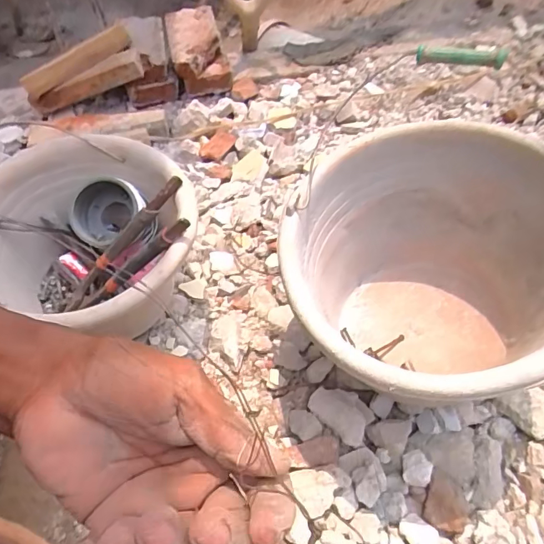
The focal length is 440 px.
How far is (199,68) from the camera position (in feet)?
2.857

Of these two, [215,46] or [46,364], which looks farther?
[215,46]

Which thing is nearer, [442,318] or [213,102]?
[442,318]

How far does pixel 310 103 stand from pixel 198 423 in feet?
2.537

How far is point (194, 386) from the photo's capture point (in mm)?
206

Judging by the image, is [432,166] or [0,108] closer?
[432,166]

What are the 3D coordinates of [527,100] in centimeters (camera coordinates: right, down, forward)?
(46.9, -31.5, 81.6)

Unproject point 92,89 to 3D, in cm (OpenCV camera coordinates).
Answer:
(-33.7, -34.5, 83.6)

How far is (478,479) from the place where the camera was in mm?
444

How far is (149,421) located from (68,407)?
0.039 m

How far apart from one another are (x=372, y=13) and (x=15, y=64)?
1691 mm

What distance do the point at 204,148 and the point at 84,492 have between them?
2.198 ft

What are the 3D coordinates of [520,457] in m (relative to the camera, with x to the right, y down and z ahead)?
(0.256, 0.191, 0.456)

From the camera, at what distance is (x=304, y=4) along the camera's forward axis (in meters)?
2.217

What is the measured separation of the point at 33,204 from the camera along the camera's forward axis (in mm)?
537

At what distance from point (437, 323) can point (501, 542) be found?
226 millimetres

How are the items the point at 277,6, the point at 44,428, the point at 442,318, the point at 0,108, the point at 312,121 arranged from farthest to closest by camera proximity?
the point at 277,6 → the point at 0,108 → the point at 312,121 → the point at 442,318 → the point at 44,428

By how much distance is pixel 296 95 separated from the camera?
88.6 centimetres

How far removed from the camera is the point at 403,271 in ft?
1.861

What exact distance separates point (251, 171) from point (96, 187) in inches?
11.12

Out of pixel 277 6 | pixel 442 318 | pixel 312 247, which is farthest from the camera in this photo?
pixel 277 6

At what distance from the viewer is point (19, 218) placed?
1.754ft

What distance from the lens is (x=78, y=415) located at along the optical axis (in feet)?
0.680
